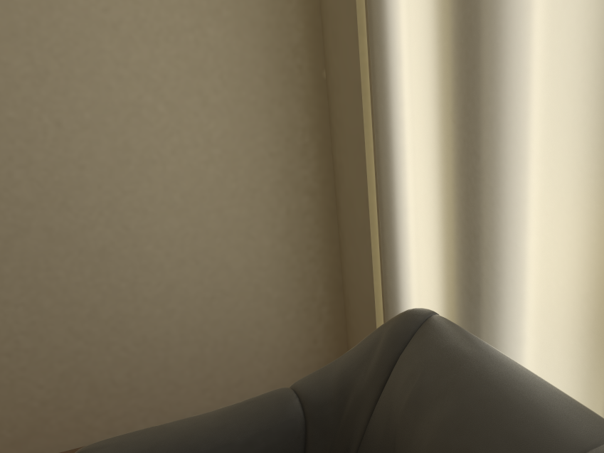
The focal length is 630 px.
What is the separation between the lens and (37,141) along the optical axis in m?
2.17

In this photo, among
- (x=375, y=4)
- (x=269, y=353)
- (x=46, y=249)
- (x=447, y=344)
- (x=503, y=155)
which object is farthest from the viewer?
(x=269, y=353)

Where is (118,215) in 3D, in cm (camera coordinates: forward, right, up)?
(232, -67, 4)

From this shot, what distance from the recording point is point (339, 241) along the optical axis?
2.61m

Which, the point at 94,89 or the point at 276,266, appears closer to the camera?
the point at 94,89

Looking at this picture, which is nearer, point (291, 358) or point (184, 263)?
point (184, 263)

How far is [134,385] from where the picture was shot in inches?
98.9

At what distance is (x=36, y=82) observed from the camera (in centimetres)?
212

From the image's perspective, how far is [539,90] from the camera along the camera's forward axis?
1.22 meters

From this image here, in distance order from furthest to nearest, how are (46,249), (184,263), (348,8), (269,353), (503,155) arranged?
(269,353)
(184,263)
(46,249)
(348,8)
(503,155)

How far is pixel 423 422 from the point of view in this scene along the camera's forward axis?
1127 mm

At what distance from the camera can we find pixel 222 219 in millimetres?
2441

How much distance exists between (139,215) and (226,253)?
37 cm

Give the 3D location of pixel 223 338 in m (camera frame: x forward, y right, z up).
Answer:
(2.58, -0.32, -0.46)

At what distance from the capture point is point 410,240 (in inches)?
74.7

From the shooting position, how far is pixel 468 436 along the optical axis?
3.35 ft

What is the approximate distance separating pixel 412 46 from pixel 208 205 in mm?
1060

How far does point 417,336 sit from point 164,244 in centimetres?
130

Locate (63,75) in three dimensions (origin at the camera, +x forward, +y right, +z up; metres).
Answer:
(2.14, -0.80, 0.51)

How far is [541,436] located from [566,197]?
1.54 ft

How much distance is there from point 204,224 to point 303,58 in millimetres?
728

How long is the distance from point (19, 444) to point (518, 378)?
6.83 feet

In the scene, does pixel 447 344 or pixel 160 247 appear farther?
pixel 160 247
